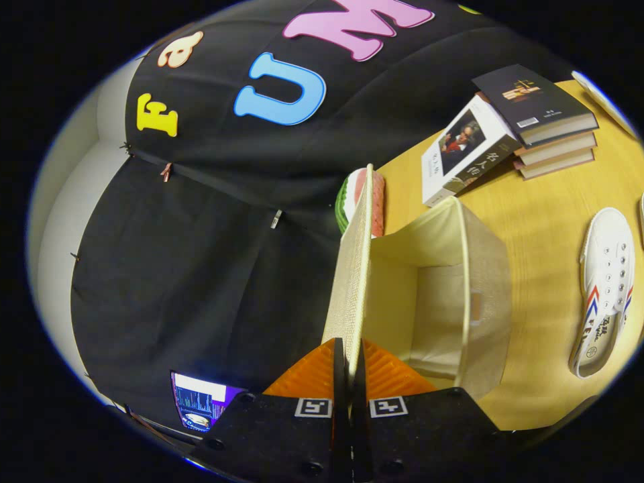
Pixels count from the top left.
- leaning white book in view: yes
